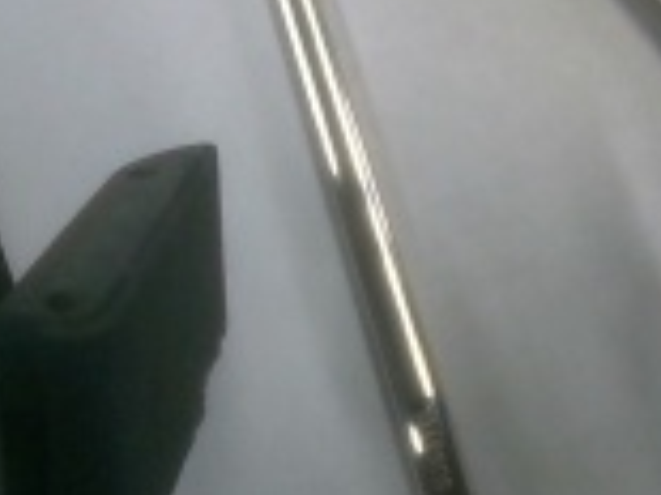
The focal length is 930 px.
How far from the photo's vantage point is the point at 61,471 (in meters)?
0.071

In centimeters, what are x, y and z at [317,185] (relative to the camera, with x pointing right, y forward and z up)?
(-0.2, 13.0, 0.9)

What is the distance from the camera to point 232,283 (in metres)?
0.131

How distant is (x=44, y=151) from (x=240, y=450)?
5.0 cm

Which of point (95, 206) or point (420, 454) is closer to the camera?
point (95, 206)

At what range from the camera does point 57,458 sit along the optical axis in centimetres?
7.1

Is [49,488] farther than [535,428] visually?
No

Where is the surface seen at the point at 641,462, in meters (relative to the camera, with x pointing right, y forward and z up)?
(0.042, 0.126, -0.029)

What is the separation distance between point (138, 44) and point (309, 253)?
0.127 feet

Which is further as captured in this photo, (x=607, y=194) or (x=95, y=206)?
(x=607, y=194)

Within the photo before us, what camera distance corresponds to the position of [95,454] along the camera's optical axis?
0.232 ft

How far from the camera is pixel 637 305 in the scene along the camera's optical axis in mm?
126

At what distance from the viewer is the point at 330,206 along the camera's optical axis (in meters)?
0.130

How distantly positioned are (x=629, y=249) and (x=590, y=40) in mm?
30

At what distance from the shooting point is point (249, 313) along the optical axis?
0.430 feet

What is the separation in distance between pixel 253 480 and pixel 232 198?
38mm

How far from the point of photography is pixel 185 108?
0.132 m

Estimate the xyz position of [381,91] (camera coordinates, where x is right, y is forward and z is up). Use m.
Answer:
(0.007, 0.129, 0.022)

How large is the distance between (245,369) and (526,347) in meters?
0.039

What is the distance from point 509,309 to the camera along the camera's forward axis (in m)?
0.128
